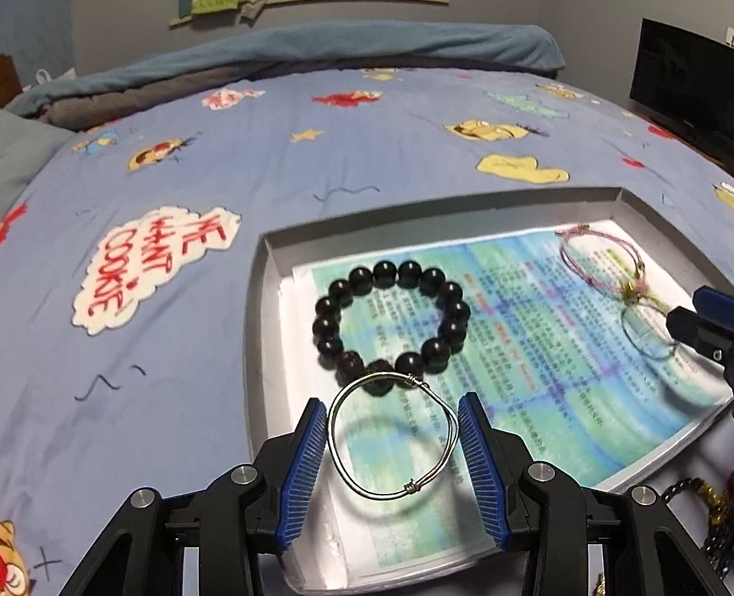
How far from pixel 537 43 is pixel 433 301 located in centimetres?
117.8

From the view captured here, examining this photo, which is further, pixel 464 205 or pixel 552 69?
pixel 552 69

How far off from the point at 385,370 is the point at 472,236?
130 millimetres

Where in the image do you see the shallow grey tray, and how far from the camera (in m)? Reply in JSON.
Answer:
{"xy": [264, 341], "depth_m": 0.170}

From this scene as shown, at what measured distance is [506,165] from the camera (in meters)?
0.340

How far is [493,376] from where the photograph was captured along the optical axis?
0.164 meters

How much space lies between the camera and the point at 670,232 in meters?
0.201

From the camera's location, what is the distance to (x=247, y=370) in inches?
5.50

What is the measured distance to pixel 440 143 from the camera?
0.389 m

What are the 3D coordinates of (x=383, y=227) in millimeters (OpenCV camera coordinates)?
(10, -45, 225)

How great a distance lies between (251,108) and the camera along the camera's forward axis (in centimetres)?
57.4

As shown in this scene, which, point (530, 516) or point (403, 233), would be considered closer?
point (530, 516)

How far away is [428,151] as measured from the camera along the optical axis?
14.56 inches

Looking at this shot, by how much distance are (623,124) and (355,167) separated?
63.8cm

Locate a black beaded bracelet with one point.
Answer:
[392, 324]

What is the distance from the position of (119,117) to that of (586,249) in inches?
42.83

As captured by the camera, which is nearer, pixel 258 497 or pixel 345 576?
pixel 258 497

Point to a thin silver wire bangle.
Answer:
(395,438)

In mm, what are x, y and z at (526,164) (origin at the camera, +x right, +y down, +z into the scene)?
(170, -148, 343)

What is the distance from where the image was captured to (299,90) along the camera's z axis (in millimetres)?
661
